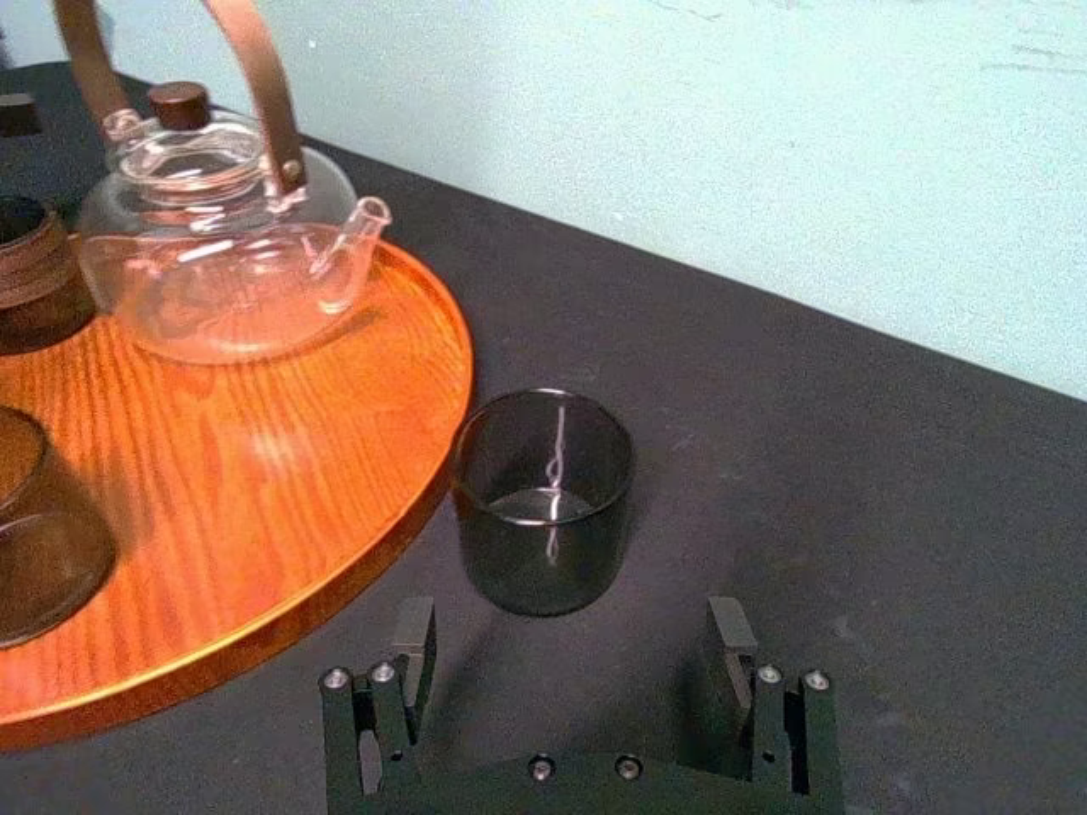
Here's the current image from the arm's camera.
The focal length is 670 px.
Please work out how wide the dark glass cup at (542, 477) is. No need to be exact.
6 centimeters
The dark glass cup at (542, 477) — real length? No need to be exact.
8 centimeters
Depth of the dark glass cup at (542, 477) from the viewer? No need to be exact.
29 centimeters
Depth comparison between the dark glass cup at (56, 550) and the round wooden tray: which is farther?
the round wooden tray
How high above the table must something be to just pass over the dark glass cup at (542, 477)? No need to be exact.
6 centimeters
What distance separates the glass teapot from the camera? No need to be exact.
31 centimeters
